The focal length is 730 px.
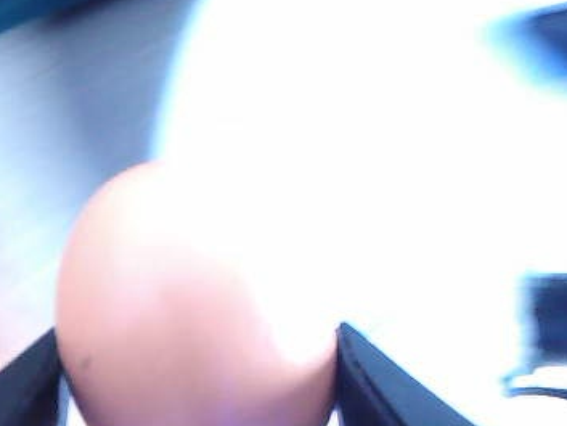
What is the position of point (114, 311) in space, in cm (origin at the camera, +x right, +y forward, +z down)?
(-2.5, 10.9, 1.5)

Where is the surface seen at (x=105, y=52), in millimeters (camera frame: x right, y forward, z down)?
(-66, 264, -60)

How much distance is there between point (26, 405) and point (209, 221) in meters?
0.037

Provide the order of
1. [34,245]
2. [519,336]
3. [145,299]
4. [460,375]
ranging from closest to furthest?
[145,299] < [34,245] < [460,375] < [519,336]

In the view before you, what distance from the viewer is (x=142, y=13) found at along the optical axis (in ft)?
0.909

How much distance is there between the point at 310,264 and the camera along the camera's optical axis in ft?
0.390

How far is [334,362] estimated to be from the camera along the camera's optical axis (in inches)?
4.64

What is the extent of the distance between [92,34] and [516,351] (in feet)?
1.131

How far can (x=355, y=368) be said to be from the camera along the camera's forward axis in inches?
4.34

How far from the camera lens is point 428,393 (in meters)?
0.102

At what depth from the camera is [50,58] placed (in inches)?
9.75

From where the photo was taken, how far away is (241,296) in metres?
0.108

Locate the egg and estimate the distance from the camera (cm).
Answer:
(193, 348), 10.6 cm

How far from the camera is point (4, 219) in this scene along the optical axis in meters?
0.232

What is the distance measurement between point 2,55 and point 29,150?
0.033m

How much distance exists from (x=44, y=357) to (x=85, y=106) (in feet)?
0.543

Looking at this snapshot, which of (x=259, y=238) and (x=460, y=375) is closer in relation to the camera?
(x=259, y=238)

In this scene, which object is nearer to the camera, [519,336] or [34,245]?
[34,245]
